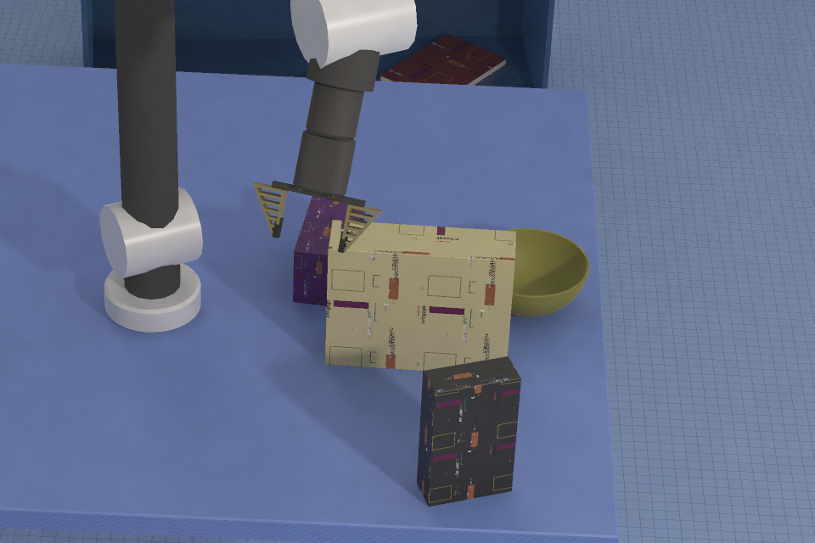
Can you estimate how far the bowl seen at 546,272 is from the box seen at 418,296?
0.9 feet.

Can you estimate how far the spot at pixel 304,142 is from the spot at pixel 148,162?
1.4 feet.

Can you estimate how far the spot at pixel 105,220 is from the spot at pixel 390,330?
1.2 feet.

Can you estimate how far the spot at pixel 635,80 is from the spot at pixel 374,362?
6.4 feet.

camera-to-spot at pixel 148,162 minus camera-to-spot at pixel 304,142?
1.3 feet.

